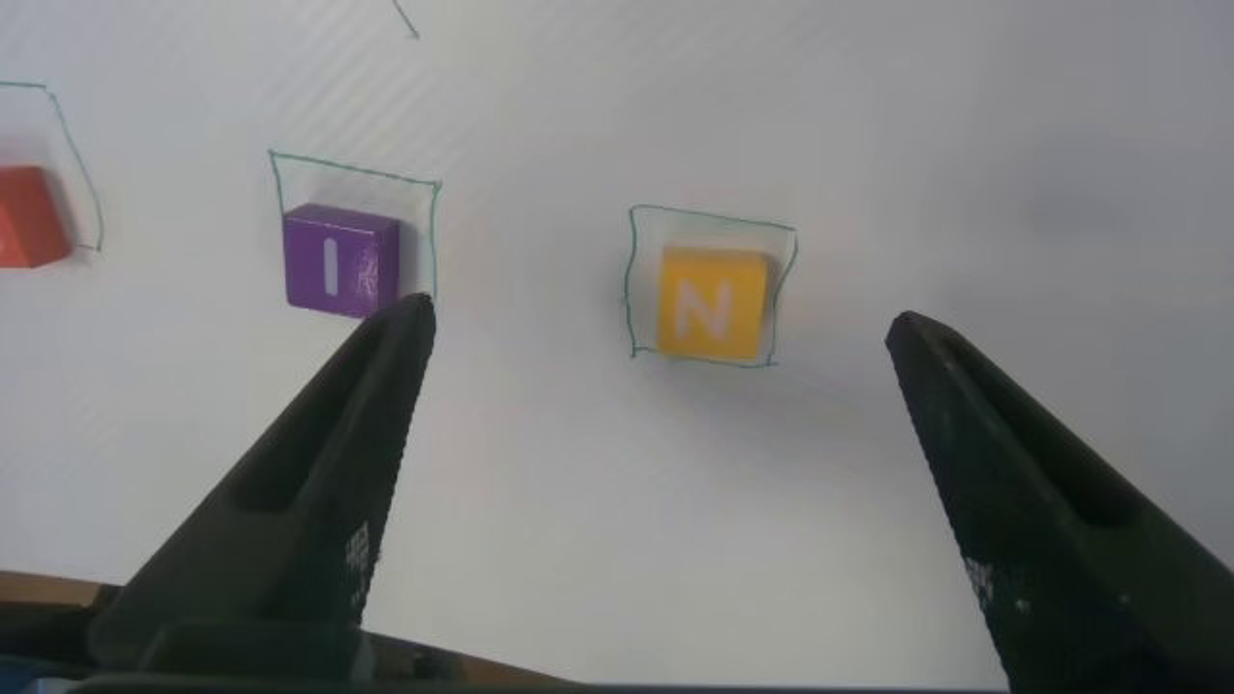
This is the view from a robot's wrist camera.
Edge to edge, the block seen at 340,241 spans 0.03 m.
